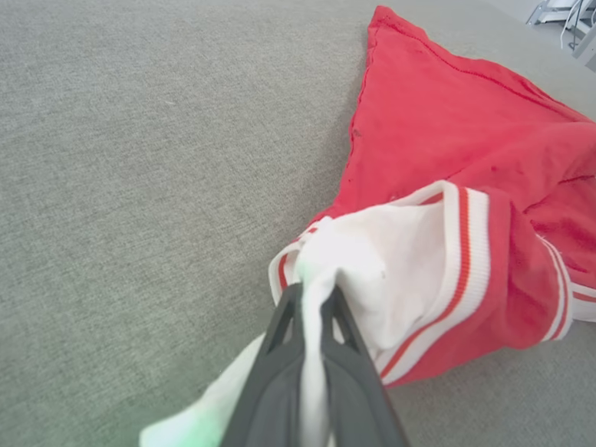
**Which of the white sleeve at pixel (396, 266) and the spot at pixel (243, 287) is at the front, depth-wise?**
the white sleeve at pixel (396, 266)

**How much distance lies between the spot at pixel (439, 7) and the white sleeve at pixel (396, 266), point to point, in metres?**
0.446 m

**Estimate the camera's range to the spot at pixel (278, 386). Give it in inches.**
2.6 in

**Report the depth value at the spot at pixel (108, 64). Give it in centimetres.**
23.4 cm

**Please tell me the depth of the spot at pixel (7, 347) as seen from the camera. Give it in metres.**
0.132 m

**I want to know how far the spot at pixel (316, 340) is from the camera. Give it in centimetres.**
7.5 cm

